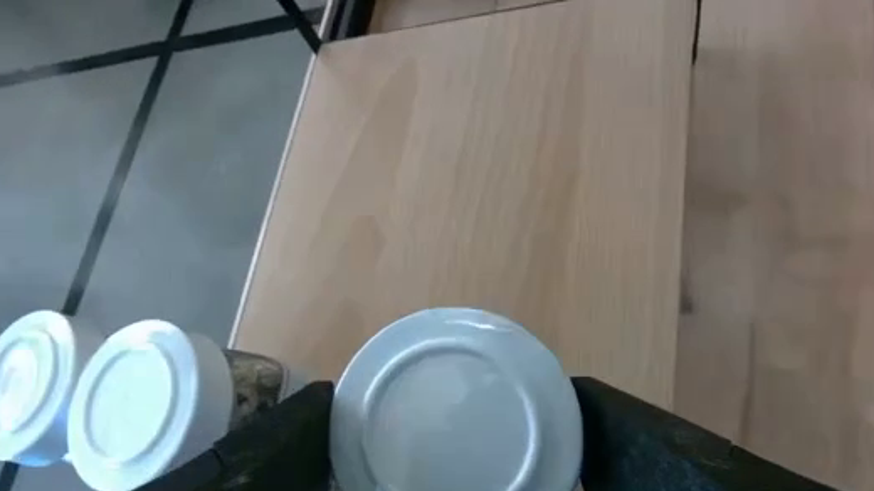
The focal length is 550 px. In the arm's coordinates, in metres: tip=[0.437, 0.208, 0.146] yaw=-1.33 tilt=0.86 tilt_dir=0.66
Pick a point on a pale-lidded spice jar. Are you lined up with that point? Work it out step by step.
Pale-lidded spice jar: pixel (456, 432)
Where the gripper would land if lowered vertically: (455, 401)
Gap right in the picture ≈ 0.005 m
Gap up in the picture ≈ -0.008 m
Picture right, in the arm's axes = (cos(yaw), sin(yaw)) = (cos(-1.33), sin(-1.33)) = (0.238, -0.971)
Picture up, in the arm's axes = (-sin(yaw), cos(yaw)) = (0.971, 0.238)
Move = gap right · picture right + gap up · picture up = 0.005 · (0.238, -0.971) + (-0.008) · (0.971, 0.238) = (-0.007, -0.007) m
New position = tip + move = (0.437, 0.208) + (-0.007, -0.007) = (0.430, 0.201) m
Distance to move = √((-0.007)² + (-0.007)²) = 0.010 m
Lined up (within 0.02 m)? 0.010 < 0.02, so yes
